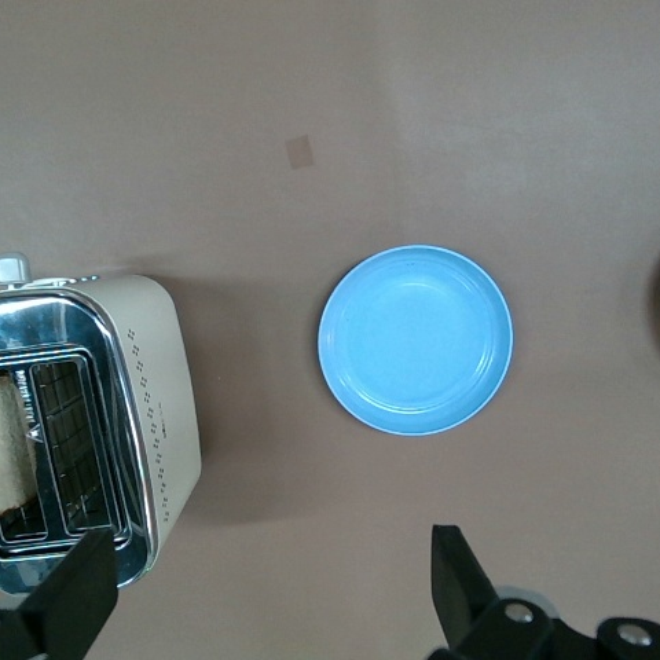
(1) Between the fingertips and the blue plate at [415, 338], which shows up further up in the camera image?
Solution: In the camera image, the blue plate at [415, 338] appears further up.
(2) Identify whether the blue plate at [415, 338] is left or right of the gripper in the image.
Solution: Confirmed: right.
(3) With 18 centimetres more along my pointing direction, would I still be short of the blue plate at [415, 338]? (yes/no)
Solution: yes
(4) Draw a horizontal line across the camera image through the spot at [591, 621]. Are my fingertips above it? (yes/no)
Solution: Yes.
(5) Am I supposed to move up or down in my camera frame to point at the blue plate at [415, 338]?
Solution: Go up.
